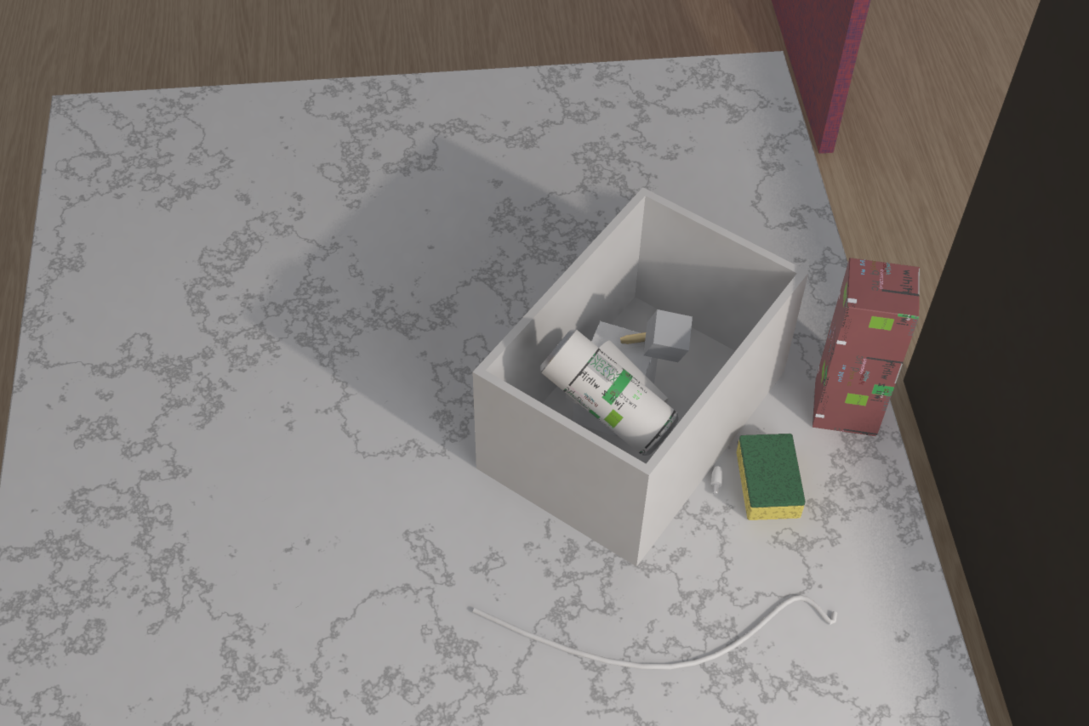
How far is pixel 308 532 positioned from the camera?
147.8 centimetres

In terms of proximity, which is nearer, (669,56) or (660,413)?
(660,413)

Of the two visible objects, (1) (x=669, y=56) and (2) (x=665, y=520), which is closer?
(2) (x=665, y=520)

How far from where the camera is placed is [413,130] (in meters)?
1.828

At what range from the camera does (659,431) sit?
136.6cm

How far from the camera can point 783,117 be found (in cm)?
185.3

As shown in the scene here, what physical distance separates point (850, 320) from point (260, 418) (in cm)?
62.6

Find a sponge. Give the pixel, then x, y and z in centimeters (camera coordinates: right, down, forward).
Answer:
[770,477], at (23.1, 11.7, 149.0)

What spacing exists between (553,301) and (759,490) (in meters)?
0.285

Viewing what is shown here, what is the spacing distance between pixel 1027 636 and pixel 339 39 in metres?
1.869

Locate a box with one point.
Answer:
(865, 345)

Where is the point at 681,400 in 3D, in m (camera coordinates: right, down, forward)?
(0.149, 0.041, 1.581)

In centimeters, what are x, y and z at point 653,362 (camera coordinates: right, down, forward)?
(11.5, 0.0, 153.5)

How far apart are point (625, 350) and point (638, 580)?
0.782 ft

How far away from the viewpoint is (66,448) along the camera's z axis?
1.535 m

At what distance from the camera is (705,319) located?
161.6cm

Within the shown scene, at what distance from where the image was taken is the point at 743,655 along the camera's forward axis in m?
1.405

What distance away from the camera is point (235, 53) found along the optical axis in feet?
10.140

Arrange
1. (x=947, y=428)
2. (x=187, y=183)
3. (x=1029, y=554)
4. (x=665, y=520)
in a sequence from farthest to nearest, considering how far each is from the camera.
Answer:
1. (x=947, y=428)
2. (x=1029, y=554)
3. (x=187, y=183)
4. (x=665, y=520)
